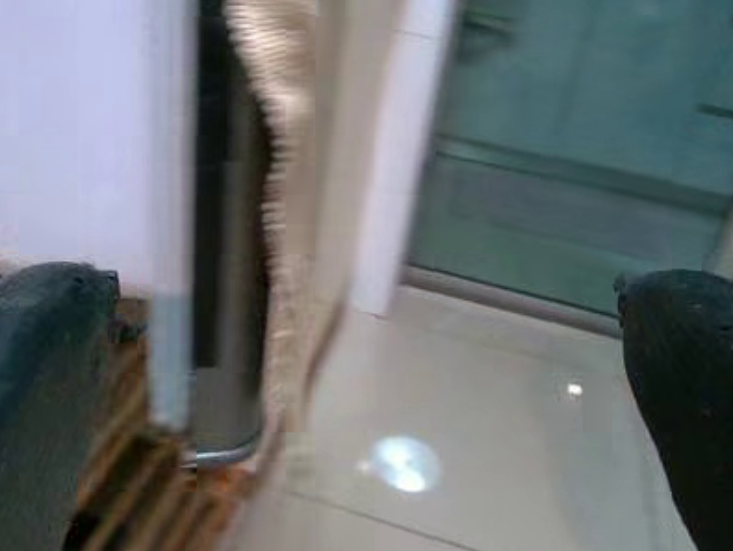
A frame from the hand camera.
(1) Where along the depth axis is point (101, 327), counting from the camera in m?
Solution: 0.093
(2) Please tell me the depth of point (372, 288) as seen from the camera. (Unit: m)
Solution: 1.341
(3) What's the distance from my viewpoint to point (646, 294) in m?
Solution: 0.098
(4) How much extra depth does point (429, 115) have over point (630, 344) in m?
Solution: 1.072
